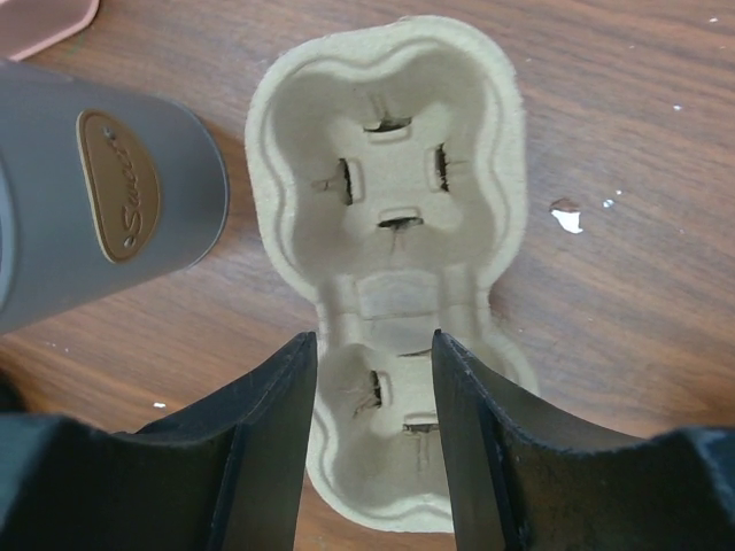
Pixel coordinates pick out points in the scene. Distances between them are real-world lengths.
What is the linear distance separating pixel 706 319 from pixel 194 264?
28.7cm

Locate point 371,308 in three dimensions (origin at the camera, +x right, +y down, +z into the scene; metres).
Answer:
(-0.002, 0.011, 0.189)

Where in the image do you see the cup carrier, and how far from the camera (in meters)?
(391, 138), 0.204 meters

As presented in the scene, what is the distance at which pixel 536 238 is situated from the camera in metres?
0.238

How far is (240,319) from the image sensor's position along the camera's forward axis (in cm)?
27.6

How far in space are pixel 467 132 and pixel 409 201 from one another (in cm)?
4.5

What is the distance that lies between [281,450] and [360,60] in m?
0.134

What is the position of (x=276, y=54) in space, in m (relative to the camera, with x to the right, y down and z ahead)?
(-0.053, -0.120, 0.236)

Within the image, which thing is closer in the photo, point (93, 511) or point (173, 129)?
point (93, 511)

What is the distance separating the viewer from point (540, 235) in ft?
0.778

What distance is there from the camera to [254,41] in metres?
0.236

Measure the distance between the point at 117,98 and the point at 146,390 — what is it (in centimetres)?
19.1

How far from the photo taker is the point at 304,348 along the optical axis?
0.129 metres

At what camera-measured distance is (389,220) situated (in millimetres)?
219

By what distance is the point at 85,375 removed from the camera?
12.02 inches

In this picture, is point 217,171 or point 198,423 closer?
point 198,423

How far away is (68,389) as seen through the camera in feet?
1.019

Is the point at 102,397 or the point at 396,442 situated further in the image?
the point at 102,397
